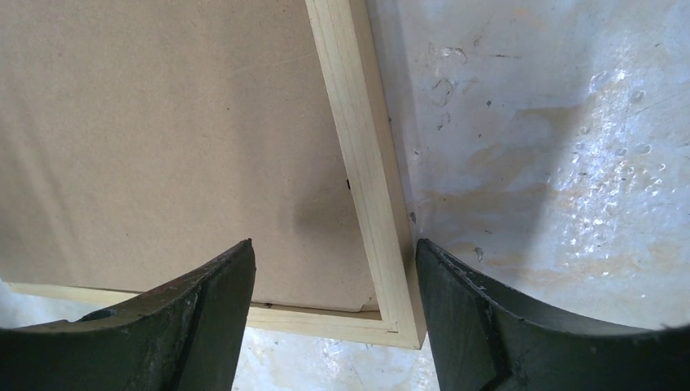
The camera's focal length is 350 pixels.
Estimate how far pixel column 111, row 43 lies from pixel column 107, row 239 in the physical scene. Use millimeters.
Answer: 132 mm.
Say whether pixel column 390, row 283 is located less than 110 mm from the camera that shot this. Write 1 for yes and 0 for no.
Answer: 0
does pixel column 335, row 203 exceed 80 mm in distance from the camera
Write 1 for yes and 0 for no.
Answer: 1
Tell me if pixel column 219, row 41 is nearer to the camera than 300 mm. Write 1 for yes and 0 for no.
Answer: 1
